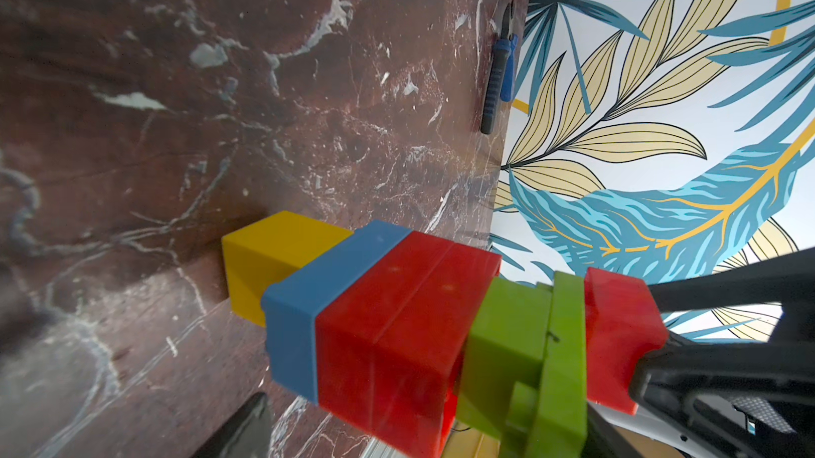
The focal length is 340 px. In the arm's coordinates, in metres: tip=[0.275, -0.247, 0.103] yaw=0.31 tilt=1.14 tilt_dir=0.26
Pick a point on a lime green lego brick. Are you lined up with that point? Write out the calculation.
Lime green lego brick: pixel (507, 334)
Going straight down, the gripper lands at: (197, 304)
Offset right in the image: about 0.017 m
Offset up in the image: about 0.019 m (measured in the arm's xy plane; from this camera angle, the point appears below the landing spot)
Image right, in the arm's axes = (cos(yaw), sin(yaw)) = (cos(0.31), sin(0.31)) = (0.952, 0.305)
Image up, in the arm's axes = (-sin(yaw), cos(yaw)) = (-0.305, 0.952)
Move = offset right * image right + offset up * image up = 0.017 * (0.952, 0.305) + 0.019 * (-0.305, 0.952) = (0.010, 0.023) m
New position = tip + move = (0.275, -0.247) + (0.010, 0.023) = (0.285, -0.224) m
Distance to move = sqrt(0.010^2 + 0.023^2) = 0.025 m
Lined up (within 0.02 m)? 0.025 >= 0.02, so no
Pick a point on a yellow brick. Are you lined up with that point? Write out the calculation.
Yellow brick: pixel (270, 248)
Going straight down, the gripper lands at: (197, 304)
Offset right in the image: about 0.018 m
Offset up in the image: about 0.020 m
Image right, in the arm's axes = (cos(yaw), sin(yaw)) = (cos(0.31), sin(0.31)) = (0.952, 0.305)
Image up, in the arm's axes = (-sin(yaw), cos(yaw)) = (-0.305, 0.952)
Move = offset right * image right + offset up * image up = 0.018 * (0.952, 0.305) + 0.020 * (-0.305, 0.952) = (0.011, 0.025) m
New position = tip + move = (0.275, -0.247) + (0.011, 0.025) = (0.286, -0.222) m
Distance to move = sqrt(0.011^2 + 0.025^2) = 0.027 m
Lined up (within 0.02 m)? 0.027 >= 0.02, so no
